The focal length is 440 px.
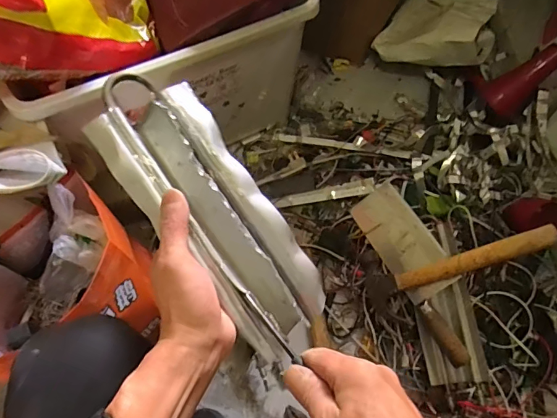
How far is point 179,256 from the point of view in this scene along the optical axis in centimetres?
35.6

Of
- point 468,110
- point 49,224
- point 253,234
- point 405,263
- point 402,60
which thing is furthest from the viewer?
point 402,60

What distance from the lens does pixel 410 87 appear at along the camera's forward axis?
1.026 metres

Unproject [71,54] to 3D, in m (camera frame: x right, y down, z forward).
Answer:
(-0.281, -0.210, 0.598)

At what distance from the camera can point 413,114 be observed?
0.981 metres

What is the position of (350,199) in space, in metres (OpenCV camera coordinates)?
(0.137, -0.018, 0.844)

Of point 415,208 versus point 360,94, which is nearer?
point 415,208

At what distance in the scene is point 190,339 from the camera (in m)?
0.338

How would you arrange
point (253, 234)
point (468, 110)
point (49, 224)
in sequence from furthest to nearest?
1. point (468, 110)
2. point (49, 224)
3. point (253, 234)

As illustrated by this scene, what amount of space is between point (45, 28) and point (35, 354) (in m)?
0.409

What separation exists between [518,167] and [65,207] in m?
0.786

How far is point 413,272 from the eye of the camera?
2.511 ft

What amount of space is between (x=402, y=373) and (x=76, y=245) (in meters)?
0.546

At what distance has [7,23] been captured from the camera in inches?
21.58

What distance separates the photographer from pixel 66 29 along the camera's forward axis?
0.571 m

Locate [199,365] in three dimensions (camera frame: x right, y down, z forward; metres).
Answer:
(-0.061, 0.121, 0.340)

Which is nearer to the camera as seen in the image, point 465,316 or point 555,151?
point 465,316

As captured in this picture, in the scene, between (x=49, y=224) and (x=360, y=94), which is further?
(x=360, y=94)

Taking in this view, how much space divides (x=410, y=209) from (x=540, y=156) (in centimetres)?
26.6

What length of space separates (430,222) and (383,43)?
1.591 feet

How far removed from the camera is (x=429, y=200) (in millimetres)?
840

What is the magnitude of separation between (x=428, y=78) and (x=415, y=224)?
0.400m

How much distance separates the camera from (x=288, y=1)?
698 millimetres
